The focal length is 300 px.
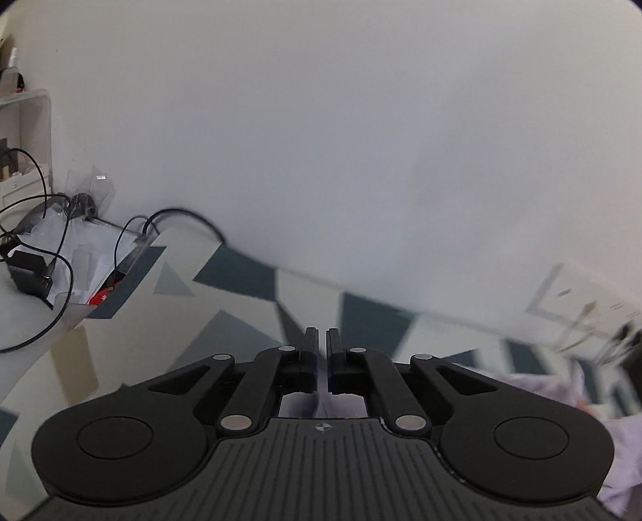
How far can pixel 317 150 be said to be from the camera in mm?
320

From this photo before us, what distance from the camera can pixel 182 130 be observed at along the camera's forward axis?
0.322 meters

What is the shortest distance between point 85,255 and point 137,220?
0.104m

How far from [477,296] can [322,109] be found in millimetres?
323

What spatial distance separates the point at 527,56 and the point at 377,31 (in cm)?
17.3

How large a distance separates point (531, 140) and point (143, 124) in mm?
493

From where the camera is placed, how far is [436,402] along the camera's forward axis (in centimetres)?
7.2

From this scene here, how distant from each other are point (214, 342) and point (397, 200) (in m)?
0.255

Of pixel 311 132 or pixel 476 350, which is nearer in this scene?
pixel 311 132

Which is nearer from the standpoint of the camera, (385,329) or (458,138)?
(458,138)

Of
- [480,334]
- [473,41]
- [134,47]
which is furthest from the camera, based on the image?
[480,334]

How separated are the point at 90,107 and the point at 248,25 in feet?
0.922

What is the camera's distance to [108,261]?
33.0cm

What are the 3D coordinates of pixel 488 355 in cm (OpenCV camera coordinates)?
(23.6, 12.9, 36.7)

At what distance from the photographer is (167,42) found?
0.255 m

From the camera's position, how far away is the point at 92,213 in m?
0.380

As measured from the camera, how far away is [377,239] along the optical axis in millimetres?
366

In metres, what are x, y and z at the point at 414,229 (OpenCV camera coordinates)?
(0.112, -0.043, 0.352)

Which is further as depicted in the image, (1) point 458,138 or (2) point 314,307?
(2) point 314,307

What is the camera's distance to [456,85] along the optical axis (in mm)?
251

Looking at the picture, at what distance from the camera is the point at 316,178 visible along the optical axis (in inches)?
13.32

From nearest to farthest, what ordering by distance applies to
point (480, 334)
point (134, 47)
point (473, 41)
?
point (473, 41) → point (134, 47) → point (480, 334)

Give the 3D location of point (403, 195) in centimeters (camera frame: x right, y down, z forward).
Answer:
(9.4, -8.1, 33.2)
